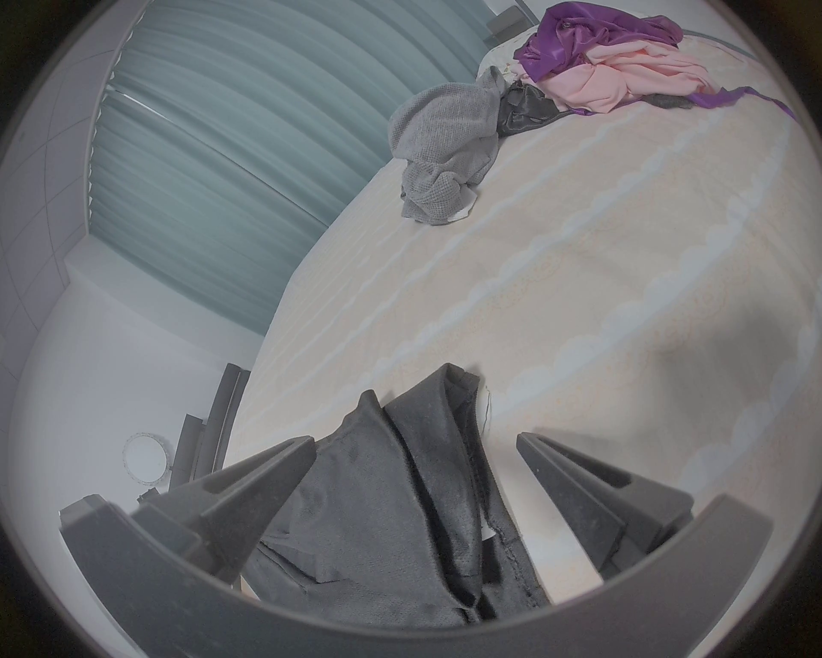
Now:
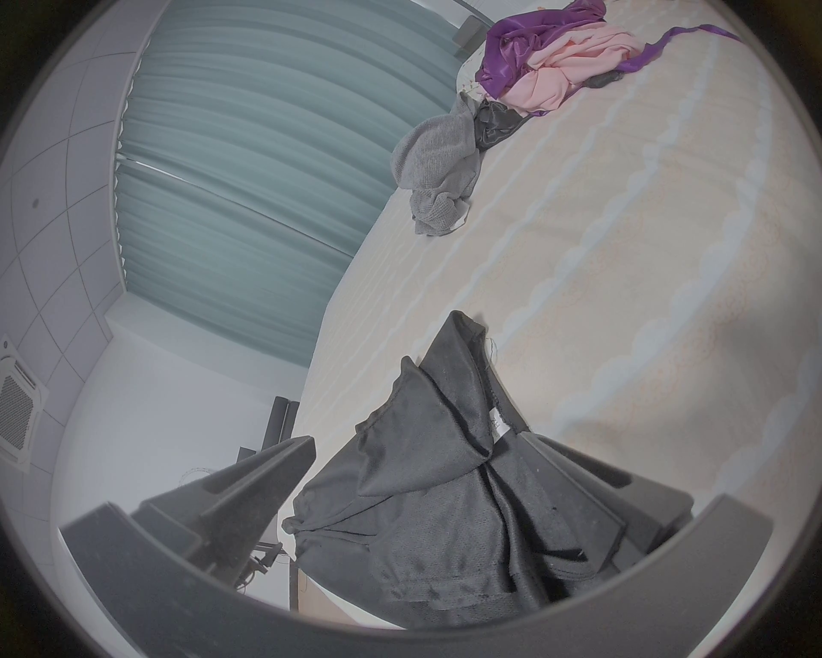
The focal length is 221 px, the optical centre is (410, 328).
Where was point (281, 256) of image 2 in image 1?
[252, 214]
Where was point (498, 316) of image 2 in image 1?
[504, 368]
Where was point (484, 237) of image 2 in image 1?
[494, 243]
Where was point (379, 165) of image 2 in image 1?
[373, 132]
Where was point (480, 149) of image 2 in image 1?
[501, 134]
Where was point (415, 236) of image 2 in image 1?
[400, 218]
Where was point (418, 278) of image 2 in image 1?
[396, 273]
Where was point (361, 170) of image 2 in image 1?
[355, 136]
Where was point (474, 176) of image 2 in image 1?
[488, 162]
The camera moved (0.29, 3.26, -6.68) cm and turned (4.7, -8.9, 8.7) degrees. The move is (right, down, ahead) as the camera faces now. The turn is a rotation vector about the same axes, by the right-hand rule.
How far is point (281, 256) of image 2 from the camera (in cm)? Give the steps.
Match in image 1: (252, 214)
Lens distortion: too large to triangulate
Depth by eye ≈ 155.5 cm
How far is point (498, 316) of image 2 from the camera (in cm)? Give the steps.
Match in image 1: (504, 368)
Lens distortion: small
Corrected for the turn = (504, 368) rotated by (-4.7, 8.9, -8.7) degrees = (557, 372)
Shift in x = 557 − 498 = 59 px
Pixels from centre = 557 − 410 = 147 px
Depth = (focal length × move right − pixels from centre × move ahead) ÷ shift = (221 × 0.29 − 147 × (-6.68)) ÷ 59 = (64.09 − (-981.96)) ÷ 59 = 1046.05 ÷ 59 = 17.7 cm
